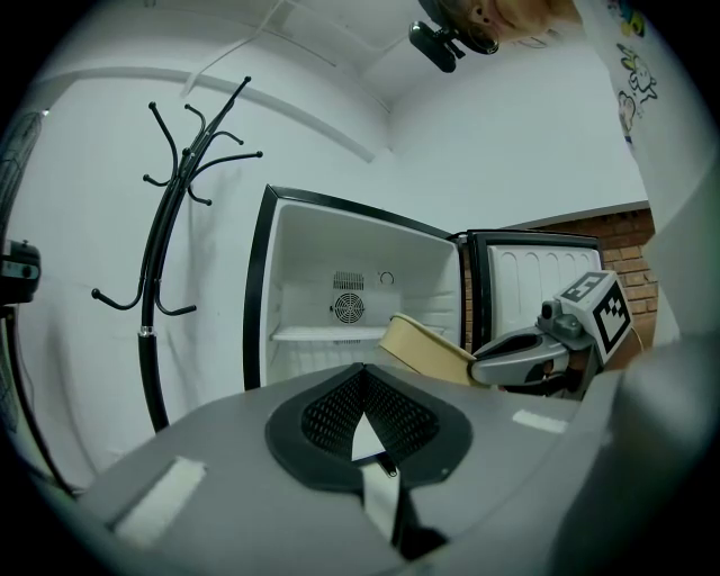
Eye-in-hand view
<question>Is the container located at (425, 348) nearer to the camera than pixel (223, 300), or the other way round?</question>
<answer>The container located at (425, 348) is nearer.</answer>
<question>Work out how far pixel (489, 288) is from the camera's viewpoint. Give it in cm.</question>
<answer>About 29.4 cm from the camera.</answer>
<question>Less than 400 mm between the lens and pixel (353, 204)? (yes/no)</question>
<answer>Yes</answer>
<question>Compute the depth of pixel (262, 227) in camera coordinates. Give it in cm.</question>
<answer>20.4 cm or so.</answer>
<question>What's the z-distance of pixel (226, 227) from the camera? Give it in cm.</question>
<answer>About 51.9 cm from the camera.</answer>
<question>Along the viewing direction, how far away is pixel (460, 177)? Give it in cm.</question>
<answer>Close to 69.2 cm.</answer>
